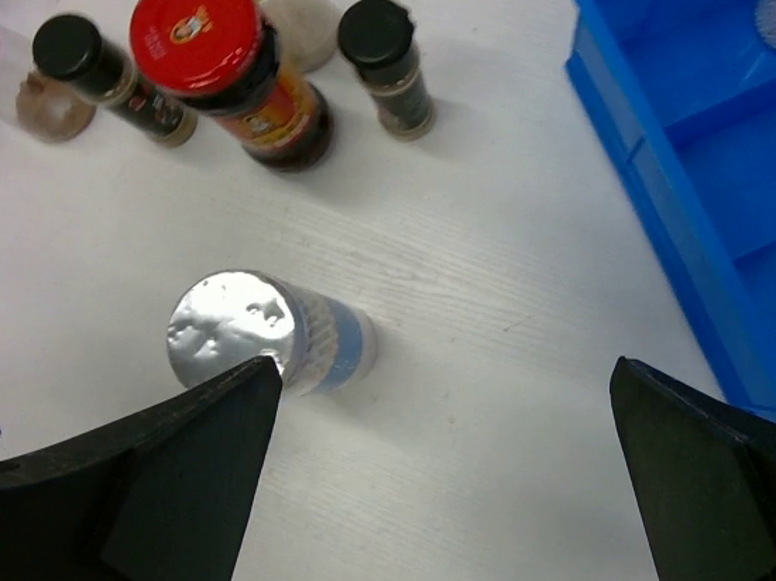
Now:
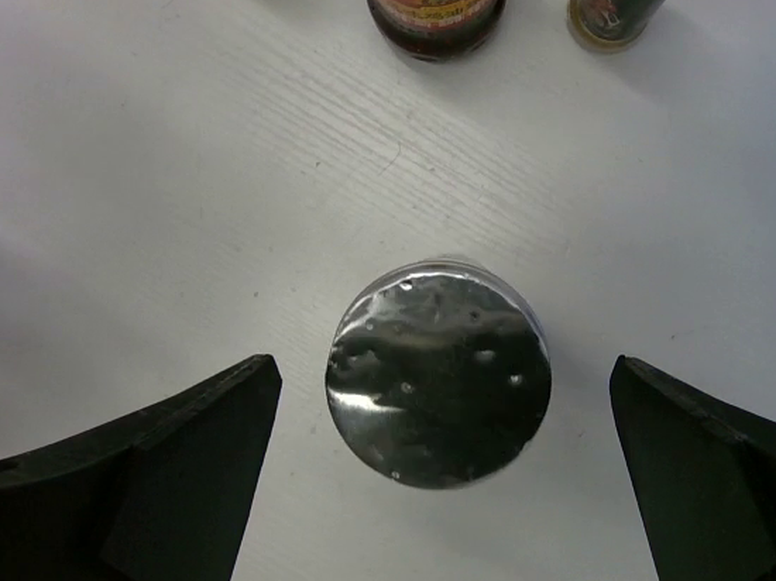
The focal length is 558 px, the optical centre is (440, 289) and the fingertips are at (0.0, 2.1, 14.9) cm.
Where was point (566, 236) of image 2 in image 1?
[411, 271]
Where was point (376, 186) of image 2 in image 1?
[269, 264]
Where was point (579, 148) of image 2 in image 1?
[407, 208]
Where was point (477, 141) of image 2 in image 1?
[335, 218]
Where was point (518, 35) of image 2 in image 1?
[351, 143]
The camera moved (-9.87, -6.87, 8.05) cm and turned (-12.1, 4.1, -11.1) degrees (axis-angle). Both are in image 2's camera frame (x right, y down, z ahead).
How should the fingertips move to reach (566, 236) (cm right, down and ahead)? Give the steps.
Match in image 1: (411, 271)
Lens distortion: small
Without the rotation = (411, 271) rotated by (12.1, -4.1, 11.1) degrees = (385, 141)
Shift in x = 385 − 566 = -181 px
Pixels from centre = 385 − 440 = -55 px
Depth = (focal length × move right − pixels from centre × move ahead) / shift = (558 × (-9.87) − (-55) × 8.05) / (-181) = (-5507.46 − (-442.75)) / (-181) = -5064.71 / (-181) = 28.0 cm
Right of the camera = (x − centre x) × depth / focal length = (566 − 440) × 28.0 / 558 = 6.3 cm
Down from the camera = (y − centre y) × depth / focal length = (236 − 289) × 28.0 / 558 = -2.7 cm
From the fingertips = (right, down, depth) − fingertips = (6.3, -2.7, 28.0) − (0.0, 2.1, 14.9) = (6.3, -4.8, 13.1) cm
Between the fingers? no
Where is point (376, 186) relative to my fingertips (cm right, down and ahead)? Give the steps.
Match in image 1: (269, 264)
Lens distortion: small
Without the rotation = (269, 264) rotated by (12.1, -4.1, 11.1) degrees = (237, 102)
Shift in x = 237 − 376 = -139 px
Pixels from centre = 237 − 440 = -203 px
Depth = (focal length × move right − pixels from centre × move ahead) / shift = (558 × (-9.87) − (-203) × 8.05) / (-139) = (-5507.46 − (-1634.15)) / (-139) = -3873.31 / (-139) = 27.9 cm
Right of the camera = (x − centre x) × depth / focal length = (376 − 440) × 27.9 / 558 = -3.2 cm
Down from the camera = (y − centre y) × depth / focal length = (186 − 289) × 27.9 / 558 = -5.1 cm
From the fingertips = (right, down, depth) − fingertips = (-3.2, -5.1, 27.9) − (0.0, 2.1, 14.9) = (-3.2, -7.2, 13.0) cm
Between the fingers? no
